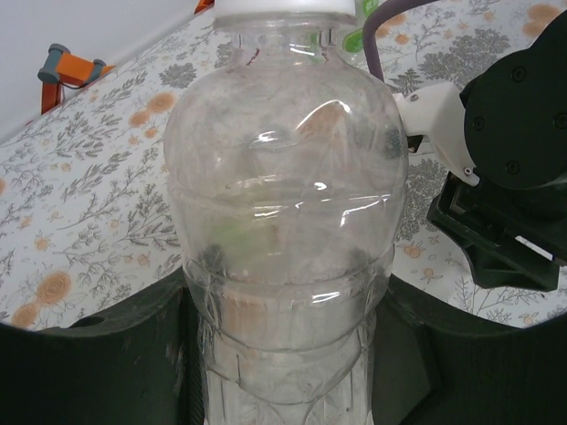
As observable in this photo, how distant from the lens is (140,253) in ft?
1.374

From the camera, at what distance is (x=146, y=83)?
561 millimetres

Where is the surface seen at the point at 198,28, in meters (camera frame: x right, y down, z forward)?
(-0.147, -0.318, 0.613)

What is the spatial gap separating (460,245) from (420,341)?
0.232 m

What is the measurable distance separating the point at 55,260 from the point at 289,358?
44.5cm

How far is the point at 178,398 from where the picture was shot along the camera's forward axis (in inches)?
3.60

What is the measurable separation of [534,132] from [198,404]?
0.530 ft

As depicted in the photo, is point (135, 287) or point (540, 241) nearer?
point (540, 241)

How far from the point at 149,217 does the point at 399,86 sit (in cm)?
37.8

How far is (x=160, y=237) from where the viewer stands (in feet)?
1.396

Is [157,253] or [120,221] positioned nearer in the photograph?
[157,253]

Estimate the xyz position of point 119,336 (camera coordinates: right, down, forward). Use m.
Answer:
(-0.028, 0.021, 0.061)

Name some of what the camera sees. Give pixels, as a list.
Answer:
- white cap (282, 1)

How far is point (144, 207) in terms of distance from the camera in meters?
0.449

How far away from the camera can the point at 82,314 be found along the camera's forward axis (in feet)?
1.284

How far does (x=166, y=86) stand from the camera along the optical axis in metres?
0.552

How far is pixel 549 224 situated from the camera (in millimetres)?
233

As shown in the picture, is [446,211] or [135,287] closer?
[446,211]
